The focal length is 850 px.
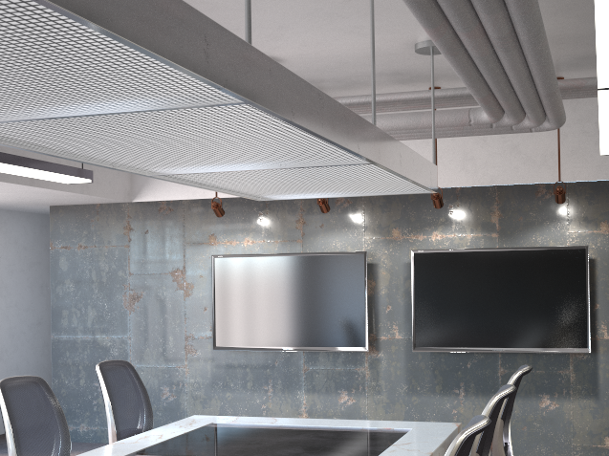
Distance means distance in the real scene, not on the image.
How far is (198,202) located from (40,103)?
19.0 ft

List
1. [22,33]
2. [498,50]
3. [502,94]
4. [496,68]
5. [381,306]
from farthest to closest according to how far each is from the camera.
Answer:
[381,306] → [502,94] → [496,68] → [498,50] → [22,33]

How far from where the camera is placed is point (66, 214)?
9.35m

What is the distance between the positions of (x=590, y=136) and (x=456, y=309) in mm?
1979

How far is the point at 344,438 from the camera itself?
4970 millimetres

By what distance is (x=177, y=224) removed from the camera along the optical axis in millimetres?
8889

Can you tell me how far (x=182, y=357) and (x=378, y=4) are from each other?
15.8 feet

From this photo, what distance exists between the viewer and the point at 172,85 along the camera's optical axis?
9.06 feet

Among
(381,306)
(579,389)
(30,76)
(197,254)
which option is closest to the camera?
(30,76)

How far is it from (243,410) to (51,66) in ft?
21.1

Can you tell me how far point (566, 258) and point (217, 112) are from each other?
16.5 ft

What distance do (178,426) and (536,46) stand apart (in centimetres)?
325

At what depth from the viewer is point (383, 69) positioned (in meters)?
6.77

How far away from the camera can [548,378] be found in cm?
753

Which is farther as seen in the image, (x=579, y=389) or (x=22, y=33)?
(x=579, y=389)

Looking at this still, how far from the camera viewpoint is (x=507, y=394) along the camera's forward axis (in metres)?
3.83

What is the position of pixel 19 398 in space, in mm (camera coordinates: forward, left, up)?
(4822, 1584, -952)

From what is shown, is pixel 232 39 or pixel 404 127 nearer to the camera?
pixel 232 39

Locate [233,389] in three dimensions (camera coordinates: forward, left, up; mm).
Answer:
(8583, 713, -1635)

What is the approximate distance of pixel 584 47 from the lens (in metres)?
6.11

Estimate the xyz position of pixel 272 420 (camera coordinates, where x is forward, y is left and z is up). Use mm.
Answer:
(5683, 212, -1293)

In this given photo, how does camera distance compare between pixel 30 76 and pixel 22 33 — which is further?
pixel 30 76

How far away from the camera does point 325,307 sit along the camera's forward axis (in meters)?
8.16
